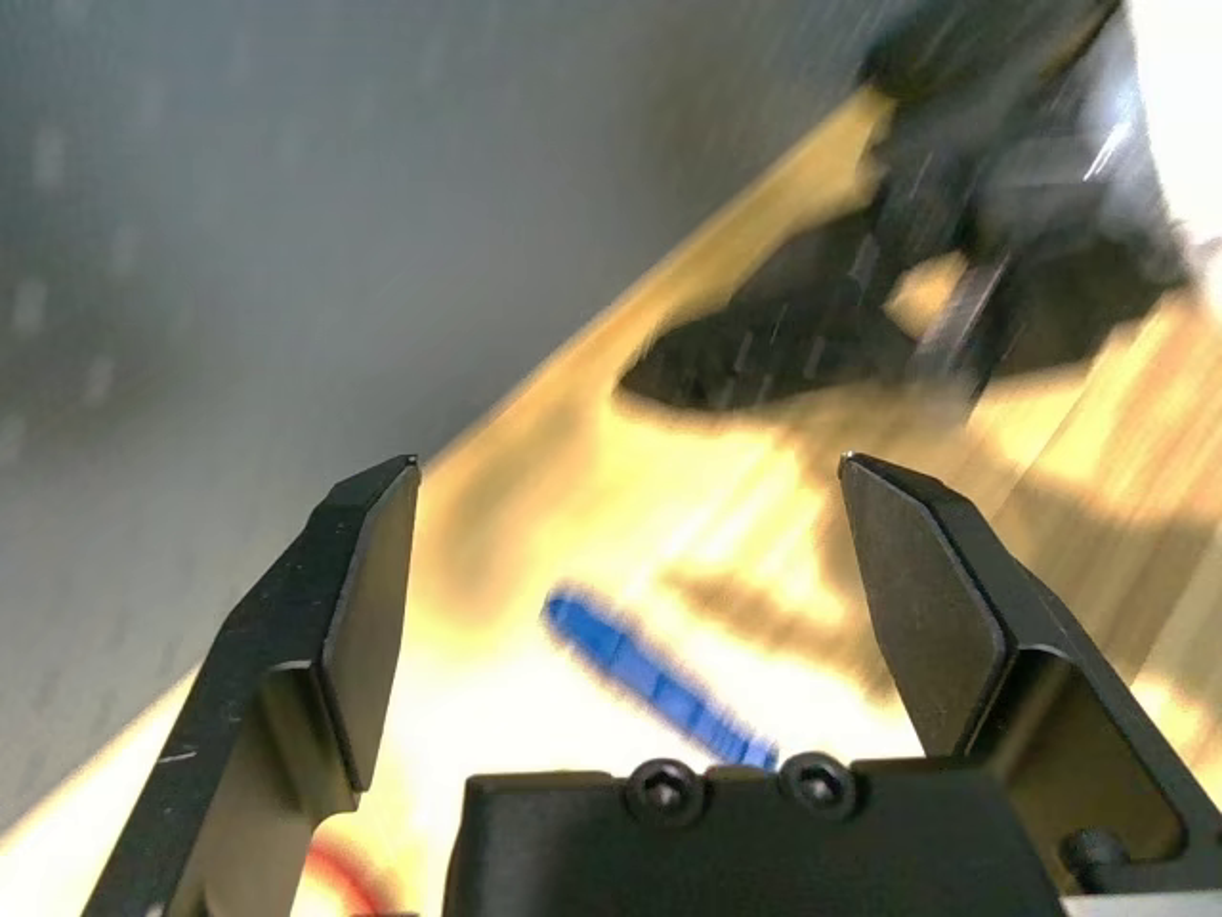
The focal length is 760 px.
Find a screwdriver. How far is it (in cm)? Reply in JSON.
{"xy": [648, 679], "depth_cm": 24.2}
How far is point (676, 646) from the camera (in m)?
0.247
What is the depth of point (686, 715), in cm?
23.2
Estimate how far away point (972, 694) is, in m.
0.087
